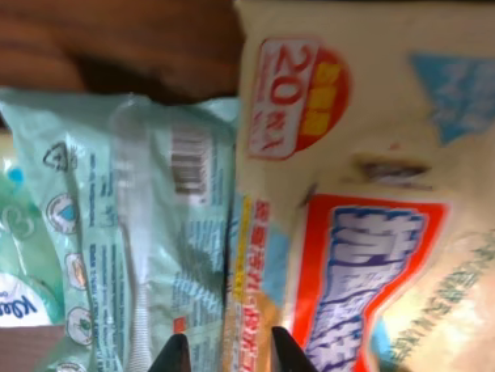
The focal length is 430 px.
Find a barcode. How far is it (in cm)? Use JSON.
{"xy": [191, 142], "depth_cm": 14.9}
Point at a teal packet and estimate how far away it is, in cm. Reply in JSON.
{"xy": [127, 157], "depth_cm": 13.4}
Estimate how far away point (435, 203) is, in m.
0.124
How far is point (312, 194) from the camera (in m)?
0.130
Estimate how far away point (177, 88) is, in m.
0.165
